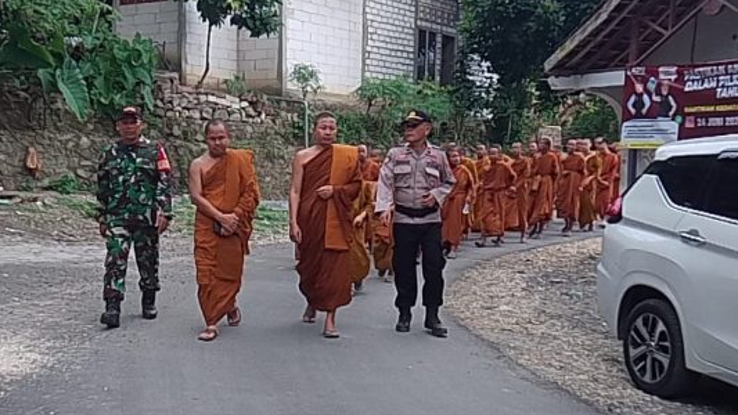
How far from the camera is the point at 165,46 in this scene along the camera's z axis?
22.3 m

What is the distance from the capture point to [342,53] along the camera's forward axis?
24.7 meters

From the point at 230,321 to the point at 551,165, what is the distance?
35.0 ft

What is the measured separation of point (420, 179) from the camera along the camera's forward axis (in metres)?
8.11

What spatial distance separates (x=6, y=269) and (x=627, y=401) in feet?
22.8

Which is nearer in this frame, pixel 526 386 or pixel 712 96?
pixel 526 386

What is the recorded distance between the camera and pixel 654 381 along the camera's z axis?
21.6 ft

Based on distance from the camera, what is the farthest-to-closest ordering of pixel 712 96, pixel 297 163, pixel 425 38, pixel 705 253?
1. pixel 425 38
2. pixel 712 96
3. pixel 297 163
4. pixel 705 253

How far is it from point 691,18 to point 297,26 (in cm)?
1151

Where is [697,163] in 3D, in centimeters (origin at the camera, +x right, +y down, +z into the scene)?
(212, -28, 659)

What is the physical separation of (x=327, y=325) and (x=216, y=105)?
13180 millimetres

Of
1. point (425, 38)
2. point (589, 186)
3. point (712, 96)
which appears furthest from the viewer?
point (425, 38)

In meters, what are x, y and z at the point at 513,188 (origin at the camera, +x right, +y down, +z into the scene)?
(2.43, -0.31, 17.00)

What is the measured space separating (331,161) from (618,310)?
2.47 m

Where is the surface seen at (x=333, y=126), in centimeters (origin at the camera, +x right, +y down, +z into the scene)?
(-28, -63, 770)

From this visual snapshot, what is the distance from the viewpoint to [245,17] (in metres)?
19.9

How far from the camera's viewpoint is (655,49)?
1385 centimetres

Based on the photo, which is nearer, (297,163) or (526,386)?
(526,386)

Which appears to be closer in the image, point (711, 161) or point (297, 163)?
point (711, 161)

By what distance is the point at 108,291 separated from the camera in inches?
310

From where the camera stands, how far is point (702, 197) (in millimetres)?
6397

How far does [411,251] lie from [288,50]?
1534cm

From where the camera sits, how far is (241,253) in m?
7.83
